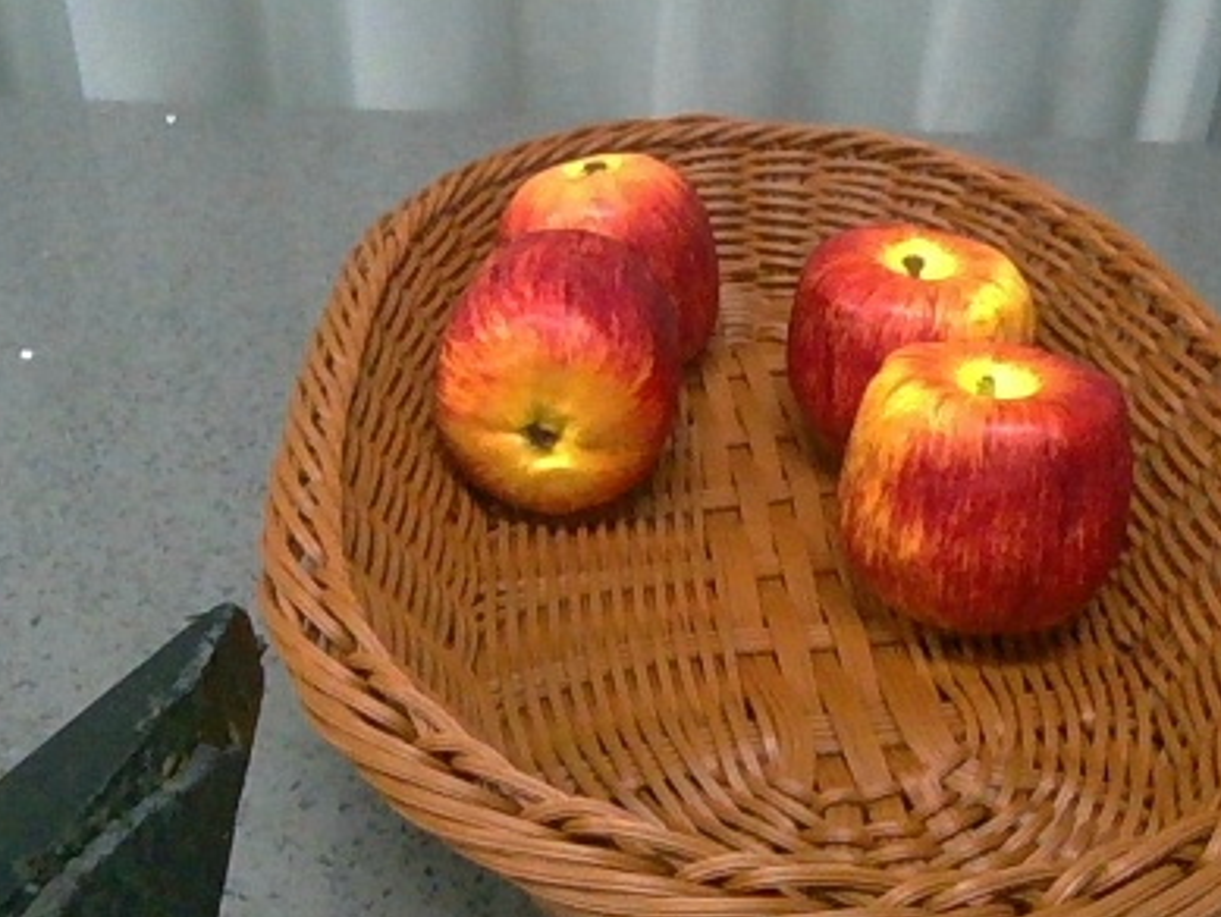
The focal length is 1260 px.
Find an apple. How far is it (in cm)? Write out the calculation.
Position in the image: (990, 450)
Endpoints: (839, 486), (1131, 486)
Size in the image = 1131 − 839 = 292 px
Physical size ≈ 6.5 cm
Distance = focal length × physical size / size in the image = 1260 × 6.5 / 292 = 28.0 cm
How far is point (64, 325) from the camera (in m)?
0.451
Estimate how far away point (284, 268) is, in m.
0.497
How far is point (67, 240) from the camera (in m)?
0.515
